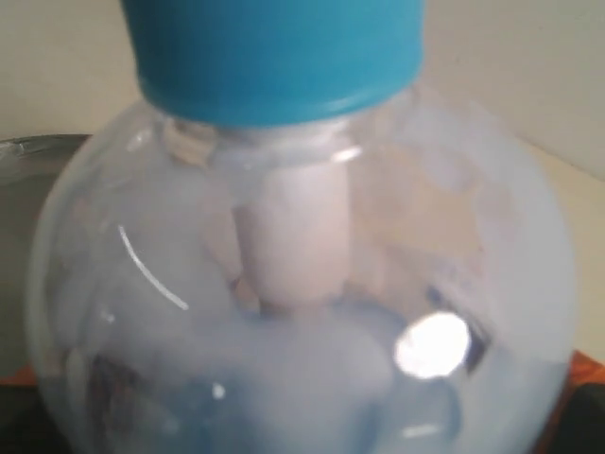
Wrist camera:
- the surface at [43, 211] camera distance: 30cm
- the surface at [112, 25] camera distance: 54cm
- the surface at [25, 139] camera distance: 35cm
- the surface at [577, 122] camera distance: 43cm
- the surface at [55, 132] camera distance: 38cm
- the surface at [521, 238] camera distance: 35cm
